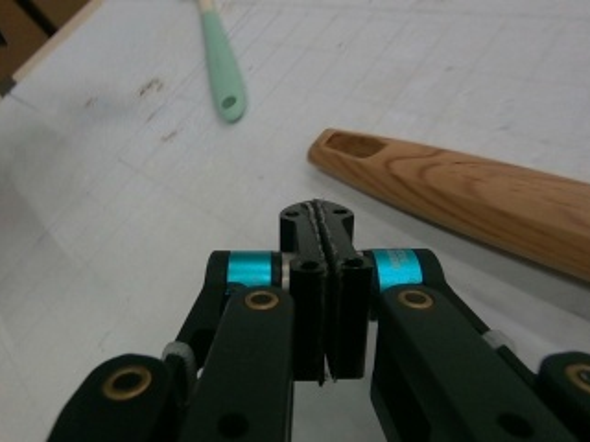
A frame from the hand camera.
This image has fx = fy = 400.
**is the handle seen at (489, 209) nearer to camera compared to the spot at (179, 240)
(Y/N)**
Y

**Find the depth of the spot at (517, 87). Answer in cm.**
The camera is 13.7 cm from the spot at (517, 87).

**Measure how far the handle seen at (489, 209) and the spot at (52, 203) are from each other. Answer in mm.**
Estimated: 207 mm.

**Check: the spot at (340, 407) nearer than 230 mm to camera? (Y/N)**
Y

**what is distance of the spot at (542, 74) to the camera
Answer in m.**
0.136 m, roughly.

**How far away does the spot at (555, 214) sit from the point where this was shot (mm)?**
Roughly 96 mm from the viewpoint.

